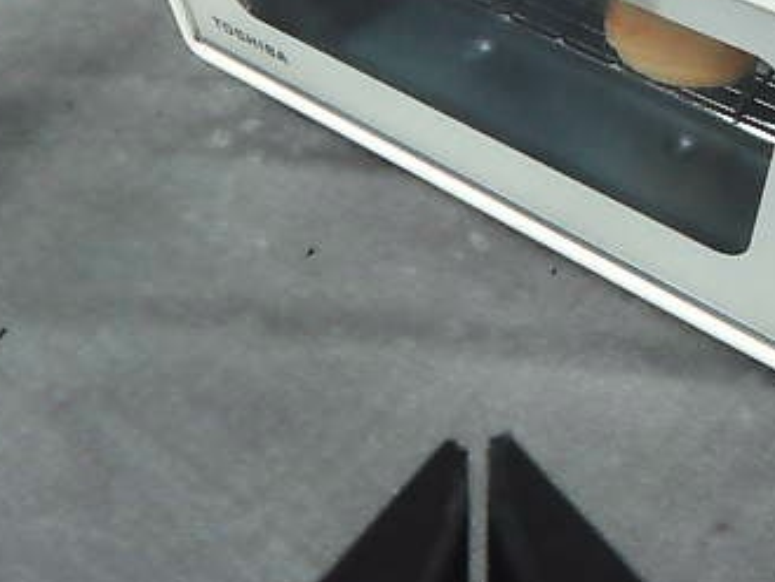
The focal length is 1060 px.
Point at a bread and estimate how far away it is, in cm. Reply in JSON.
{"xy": [658, 48], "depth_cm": 33.4}
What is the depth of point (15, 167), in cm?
46.4
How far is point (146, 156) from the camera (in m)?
0.47
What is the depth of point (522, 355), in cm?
39.7
